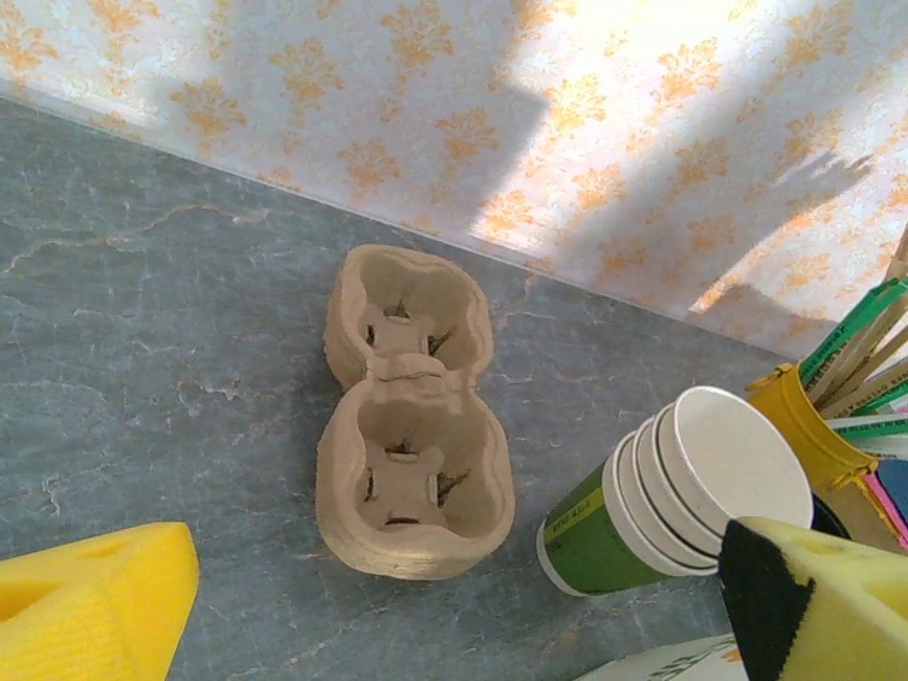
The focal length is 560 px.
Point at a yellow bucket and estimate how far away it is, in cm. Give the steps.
Position in the image: (830, 461)
Opposite edges: (772, 374), (849, 481)
Span in pixels = √((849 - 772)² + (481 - 374)²) = 132 px
Physical span ≈ 10.3 cm
Distance from the camera = focal length × physical span / span in pixels = 560 × 10.3 / 132 = 43.7 cm
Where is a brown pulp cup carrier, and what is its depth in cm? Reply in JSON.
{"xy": [414, 488], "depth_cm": 34.2}
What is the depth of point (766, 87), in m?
0.47
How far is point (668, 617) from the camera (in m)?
0.41
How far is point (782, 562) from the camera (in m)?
0.08
